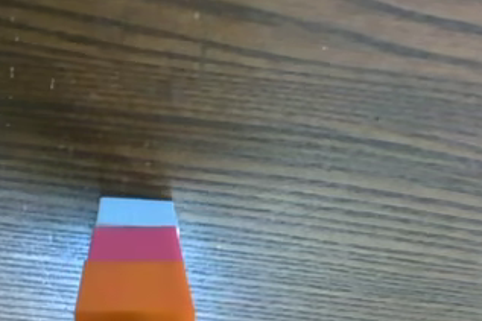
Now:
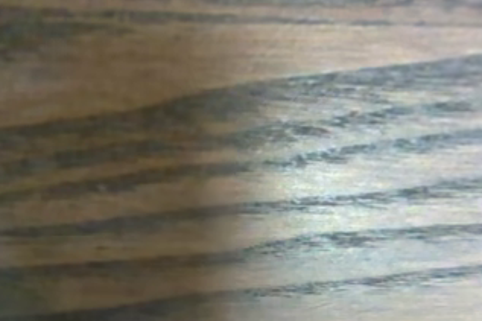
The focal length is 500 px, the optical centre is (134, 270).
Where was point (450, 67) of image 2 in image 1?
out of view
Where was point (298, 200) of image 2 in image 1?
out of view
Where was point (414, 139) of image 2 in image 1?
out of view
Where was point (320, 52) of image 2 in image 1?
out of view
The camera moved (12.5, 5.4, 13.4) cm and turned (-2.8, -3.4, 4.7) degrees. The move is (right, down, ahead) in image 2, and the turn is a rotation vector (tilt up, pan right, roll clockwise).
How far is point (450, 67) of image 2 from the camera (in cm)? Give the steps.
Match in image 1: out of view, so can't triangulate
Depth by eye ~ 7.2 cm
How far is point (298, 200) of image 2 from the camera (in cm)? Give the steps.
Match in image 1: out of view, so can't triangulate
Depth by eye ~ 8.1 cm
